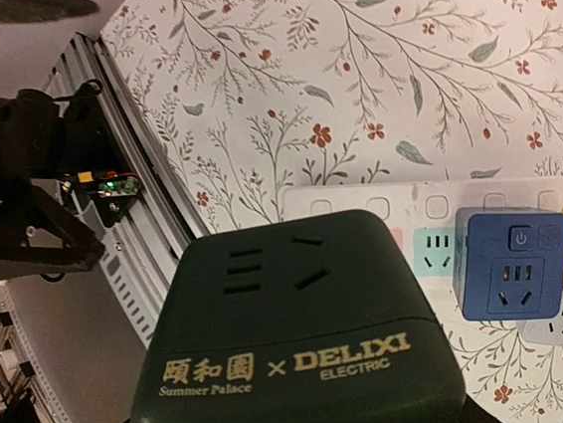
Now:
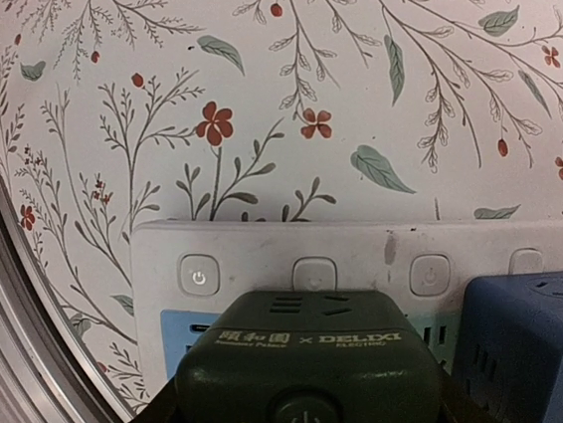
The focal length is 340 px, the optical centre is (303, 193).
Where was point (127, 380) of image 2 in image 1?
hidden
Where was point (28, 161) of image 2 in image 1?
[200, 165]
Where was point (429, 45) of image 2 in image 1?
[436, 77]
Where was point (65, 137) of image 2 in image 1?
[227, 149]
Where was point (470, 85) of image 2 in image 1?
[464, 97]
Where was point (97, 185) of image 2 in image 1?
[253, 175]
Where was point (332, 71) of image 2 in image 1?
[382, 100]
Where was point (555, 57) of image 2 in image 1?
[526, 67]
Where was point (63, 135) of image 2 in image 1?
[225, 148]
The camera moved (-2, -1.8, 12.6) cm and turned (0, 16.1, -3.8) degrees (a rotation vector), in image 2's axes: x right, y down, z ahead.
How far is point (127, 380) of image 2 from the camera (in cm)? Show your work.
Same point in image 1: hidden, so can't triangulate
Depth by eye ≈ 14.6 cm
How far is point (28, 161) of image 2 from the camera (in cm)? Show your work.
Same point in image 1: (200, 165)
Lens distortion: too large to triangulate
Depth by eye ≈ 15.3 cm
